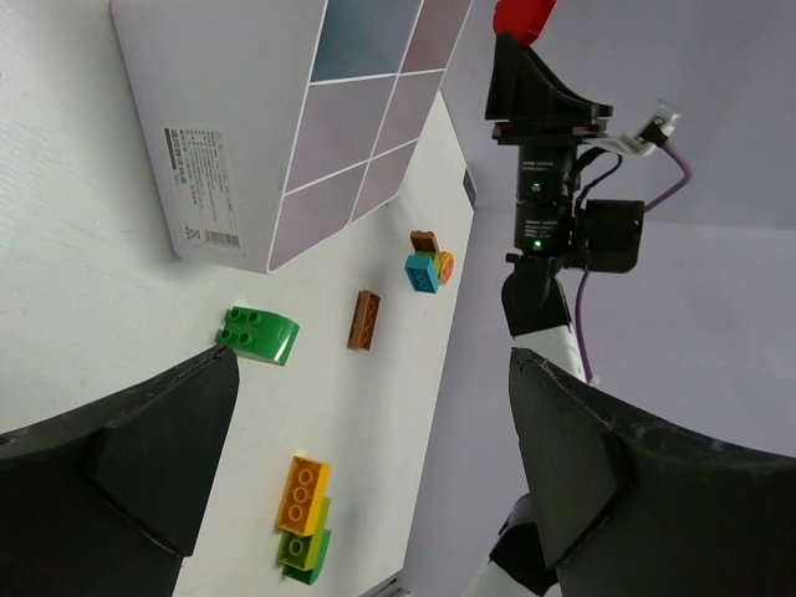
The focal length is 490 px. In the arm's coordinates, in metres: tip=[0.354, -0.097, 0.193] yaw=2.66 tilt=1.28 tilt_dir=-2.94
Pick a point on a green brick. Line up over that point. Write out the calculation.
Green brick: pixel (300, 552)
Spot straight below the gripper: (0, 305)
Offset right in the picture ≈ 0.194 m
Offset up in the picture ≈ -0.279 m
Picture right, in the arm's axes = (cos(yaw), sin(yaw)) = (cos(2.66), sin(2.66)) = (-0.886, 0.463)
Picture up, in the arm's axes = (-sin(yaw), cos(yaw)) = (-0.463, -0.886)
Move = offset right * picture right + offset up * picture up = 0.194 * (-0.886, 0.463) + (-0.279) * (-0.463, -0.886) = (-0.043, 0.337) m
New position = tip + move = (0.354, -0.097) + (-0.043, 0.337) = (0.311, 0.240) m
Distance to move = sqrt((-0.043)^2 + 0.337^2) = 0.340 m
Lined up before the move (within 0.02 m)? 0.340 >= 0.02, so no
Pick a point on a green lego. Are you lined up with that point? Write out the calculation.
Green lego: pixel (258, 335)
Spot straight below the gripper: (0, 305)
Offset right in the picture ≈ 0.137 m
Offset up in the picture ≈ -0.050 m
Picture right, in the arm's axes = (cos(yaw), sin(yaw)) = (cos(2.66), sin(2.66)) = (-0.886, 0.463)
Picture up, in the arm's axes = (-sin(yaw), cos(yaw)) = (-0.463, -0.886)
Move = offset right * picture right + offset up * picture up = 0.137 * (-0.886, 0.463) + (-0.050) * (-0.463, -0.886) = (-0.098, 0.108) m
New position = tip + move = (0.354, -0.097) + (-0.098, 0.108) = (0.256, 0.011) m
Distance to move = sqrt((-0.098)^2 + 0.108^2) = 0.146 m
Lined up (within 0.02 m)? 0.146 >= 0.02, so no
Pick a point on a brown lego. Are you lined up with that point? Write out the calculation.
Brown lego: pixel (363, 326)
Spot straight below the gripper: (0, 305)
Offset right in the picture ≈ 0.339 m
Offset up in the picture ≈ -0.100 m
Picture right, in the arm's axes = (cos(yaw), sin(yaw)) = (cos(2.66), sin(2.66)) = (-0.886, 0.463)
Picture up, in the arm's axes = (-sin(yaw), cos(yaw)) = (-0.463, -0.886)
Move = offset right * picture right + offset up * picture up = 0.339 * (-0.886, 0.463) + (-0.100) * (-0.463, -0.886) = (-0.254, 0.246) m
New position = tip + move = (0.354, -0.097) + (-0.254, 0.246) = (0.100, 0.149) m
Distance to move = sqrt((-0.254)^2 + 0.246^2) = 0.354 m
Lined up (within 0.02 m)? 0.354 >= 0.02, so no
